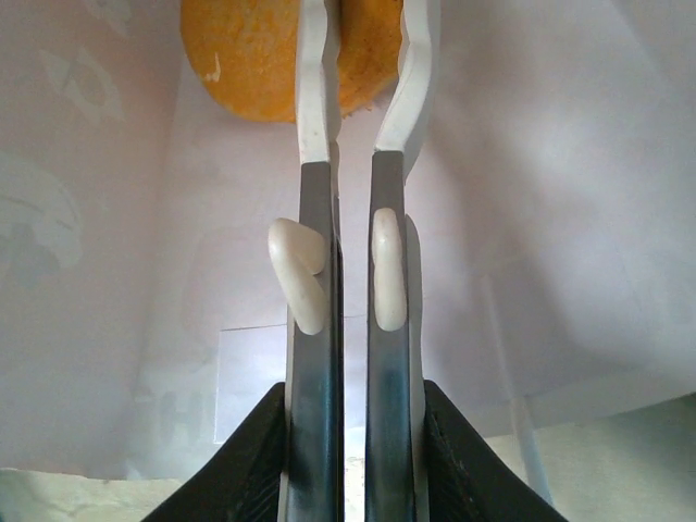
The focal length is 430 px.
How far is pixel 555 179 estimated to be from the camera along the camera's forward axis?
7.67 inches

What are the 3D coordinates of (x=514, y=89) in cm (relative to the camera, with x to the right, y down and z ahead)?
(8.3, -8.4, 21.0)

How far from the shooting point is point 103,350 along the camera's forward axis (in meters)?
0.23

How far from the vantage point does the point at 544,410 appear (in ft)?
0.57

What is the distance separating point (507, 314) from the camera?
18.7 cm

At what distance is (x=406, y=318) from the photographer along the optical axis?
83 mm

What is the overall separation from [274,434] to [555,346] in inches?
5.62

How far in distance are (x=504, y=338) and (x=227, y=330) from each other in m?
0.13

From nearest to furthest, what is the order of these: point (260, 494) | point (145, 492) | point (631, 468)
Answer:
point (260, 494), point (631, 468), point (145, 492)

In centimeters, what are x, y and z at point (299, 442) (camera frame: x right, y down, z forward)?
(-0.9, 3.3, 7.7)

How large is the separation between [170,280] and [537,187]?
19.5cm

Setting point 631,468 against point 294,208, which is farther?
point 294,208

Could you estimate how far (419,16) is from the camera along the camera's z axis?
0.11m

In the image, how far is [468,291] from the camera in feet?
0.63

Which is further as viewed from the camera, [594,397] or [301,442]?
[594,397]

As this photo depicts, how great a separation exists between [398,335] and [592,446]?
0.14 m

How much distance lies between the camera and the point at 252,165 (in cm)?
23.7
